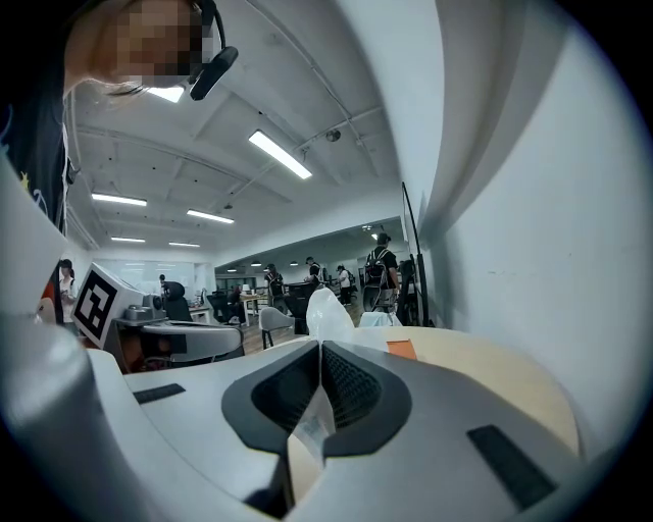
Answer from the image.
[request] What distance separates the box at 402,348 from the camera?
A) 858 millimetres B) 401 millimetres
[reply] B
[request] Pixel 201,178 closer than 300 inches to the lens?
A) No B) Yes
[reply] B
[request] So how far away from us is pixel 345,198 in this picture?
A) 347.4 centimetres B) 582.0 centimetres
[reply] A
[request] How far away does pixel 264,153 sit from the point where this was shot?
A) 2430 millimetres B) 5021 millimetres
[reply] A
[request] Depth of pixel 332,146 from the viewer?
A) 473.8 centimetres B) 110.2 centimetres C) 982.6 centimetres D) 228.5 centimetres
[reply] D
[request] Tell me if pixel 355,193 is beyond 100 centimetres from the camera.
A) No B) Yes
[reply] B
